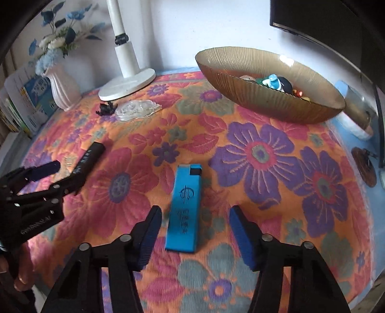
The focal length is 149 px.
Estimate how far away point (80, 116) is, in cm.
26.2
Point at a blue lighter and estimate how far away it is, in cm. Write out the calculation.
Position in the image: (185, 207)
Opposite edges: (170, 206), (199, 209)
Size in pixels = √((199 − 170)² + (209 − 206)²) = 29 px
Actual size ≈ 2.4 cm
Distance = focal length × actual size / size in pixels = 149 × 2.4 / 29 = 12.3 cm
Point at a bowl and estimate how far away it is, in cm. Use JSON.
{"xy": [264, 101], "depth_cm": 14.1}
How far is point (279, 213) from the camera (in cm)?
11.8
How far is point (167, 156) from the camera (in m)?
0.17
